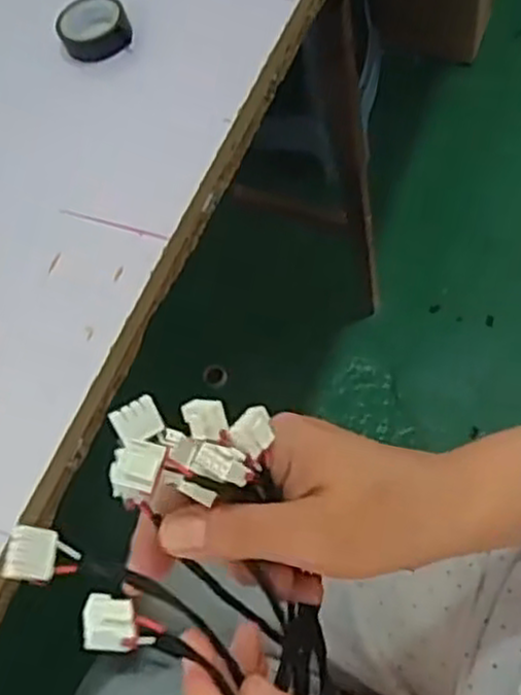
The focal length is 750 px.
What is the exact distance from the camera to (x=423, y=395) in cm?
123.7

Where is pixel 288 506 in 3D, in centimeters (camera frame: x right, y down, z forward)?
(1.2, 6.1, 30.2)

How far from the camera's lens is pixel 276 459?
31.1 centimetres

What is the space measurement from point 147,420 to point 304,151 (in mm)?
1168

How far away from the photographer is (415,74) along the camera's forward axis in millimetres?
1554

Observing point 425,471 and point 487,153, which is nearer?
point 425,471

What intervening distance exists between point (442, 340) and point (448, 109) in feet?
2.26

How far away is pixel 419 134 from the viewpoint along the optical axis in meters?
1.69

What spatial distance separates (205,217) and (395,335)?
840 millimetres

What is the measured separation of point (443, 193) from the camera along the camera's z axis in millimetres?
1859

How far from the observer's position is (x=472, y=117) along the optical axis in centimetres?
172.2

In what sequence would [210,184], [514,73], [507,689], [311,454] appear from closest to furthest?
[311,454] < [507,689] < [210,184] < [514,73]

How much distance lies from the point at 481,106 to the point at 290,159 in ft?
1.94

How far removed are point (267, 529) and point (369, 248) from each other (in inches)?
34.84

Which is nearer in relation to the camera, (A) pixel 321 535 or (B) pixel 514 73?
(A) pixel 321 535

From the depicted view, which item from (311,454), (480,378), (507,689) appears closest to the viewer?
(311,454)

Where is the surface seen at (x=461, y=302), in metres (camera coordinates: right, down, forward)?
(0.348, -0.079, 1.277)

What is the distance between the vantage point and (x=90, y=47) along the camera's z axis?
1.802ft

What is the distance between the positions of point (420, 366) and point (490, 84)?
2.635 ft

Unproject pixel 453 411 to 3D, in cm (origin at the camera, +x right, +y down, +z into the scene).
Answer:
(31.5, 10.2, 122.0)

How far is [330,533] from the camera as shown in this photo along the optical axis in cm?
29.8

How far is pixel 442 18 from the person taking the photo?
4.824ft
